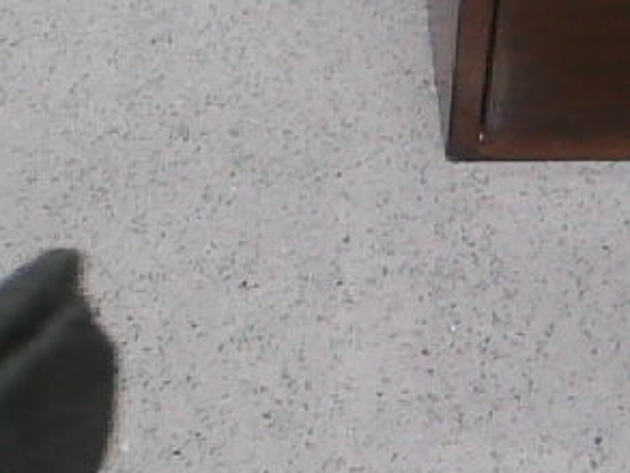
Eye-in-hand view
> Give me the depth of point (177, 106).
438 mm
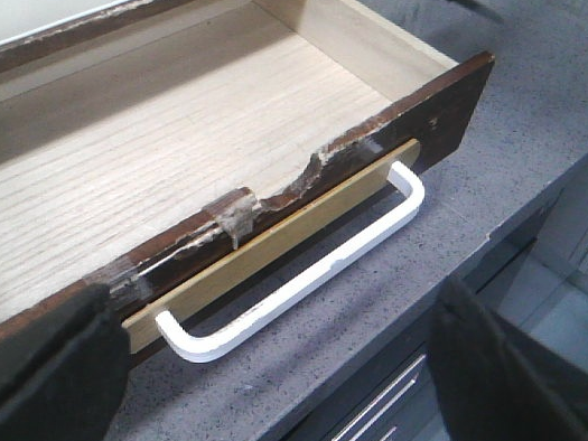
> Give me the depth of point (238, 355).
405 mm
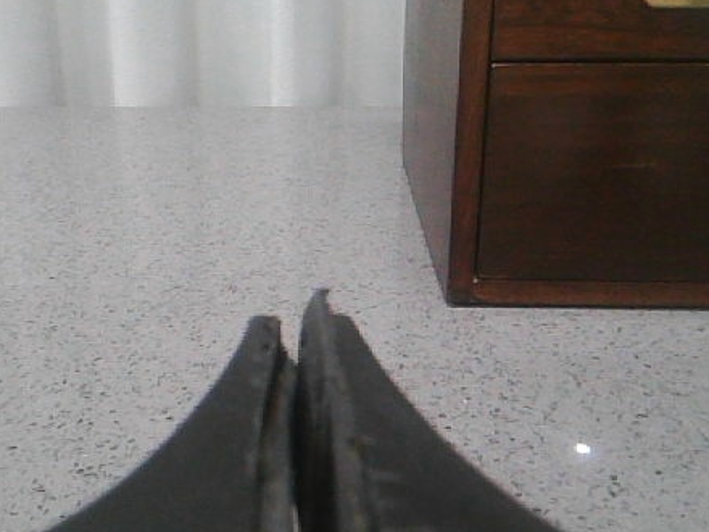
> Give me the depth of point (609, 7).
326 mm
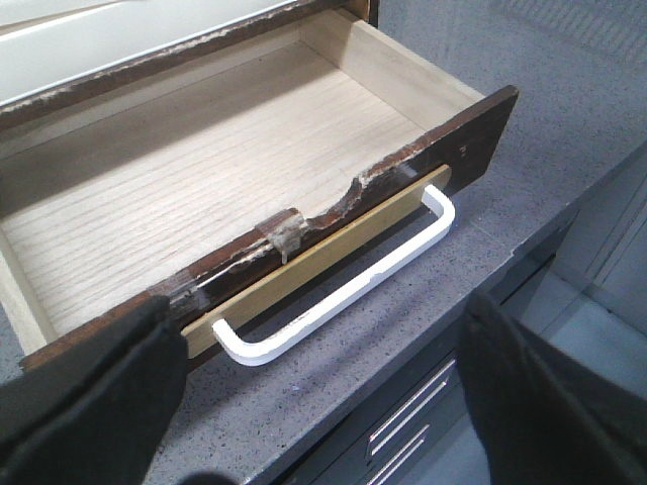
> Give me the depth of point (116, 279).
309 mm
